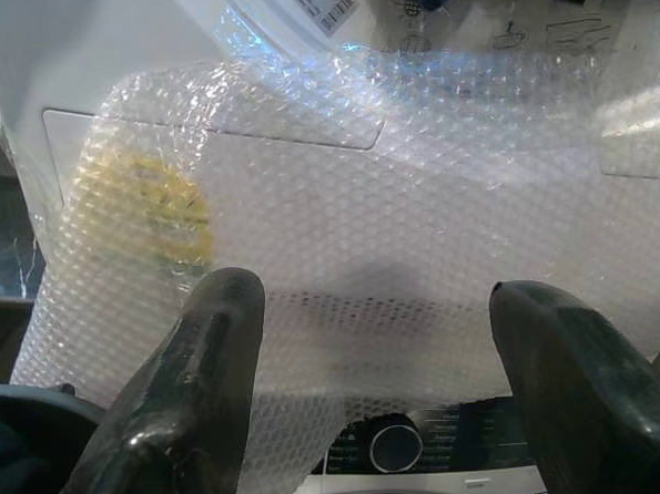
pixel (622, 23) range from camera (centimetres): 25.9
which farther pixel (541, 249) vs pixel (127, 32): pixel (541, 249)
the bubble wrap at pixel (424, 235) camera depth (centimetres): 27.8
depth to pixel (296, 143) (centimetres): 24.6
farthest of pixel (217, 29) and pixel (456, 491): pixel (456, 491)
